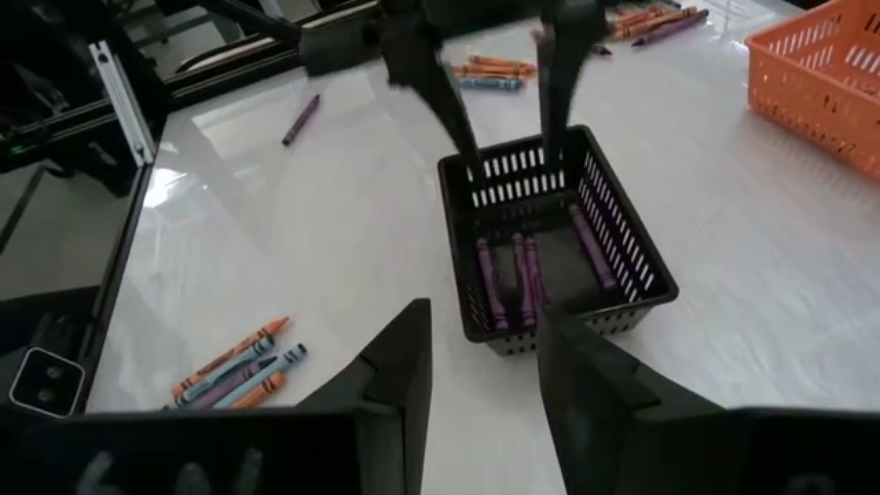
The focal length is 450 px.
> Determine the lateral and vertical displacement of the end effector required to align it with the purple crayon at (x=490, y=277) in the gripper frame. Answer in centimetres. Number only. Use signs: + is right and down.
+2.2, +7.3
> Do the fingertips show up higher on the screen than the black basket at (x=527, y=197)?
Nope.
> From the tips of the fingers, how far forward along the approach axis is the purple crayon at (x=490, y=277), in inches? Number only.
7.4
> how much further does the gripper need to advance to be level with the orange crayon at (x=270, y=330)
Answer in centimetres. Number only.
19.0
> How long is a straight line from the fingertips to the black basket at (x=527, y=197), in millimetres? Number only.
257
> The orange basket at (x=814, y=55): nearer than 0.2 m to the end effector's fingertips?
Nope.
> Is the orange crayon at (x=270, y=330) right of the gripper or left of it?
left
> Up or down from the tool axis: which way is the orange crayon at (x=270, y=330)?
down
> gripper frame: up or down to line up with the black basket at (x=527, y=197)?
down
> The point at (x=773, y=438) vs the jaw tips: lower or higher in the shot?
Lower.
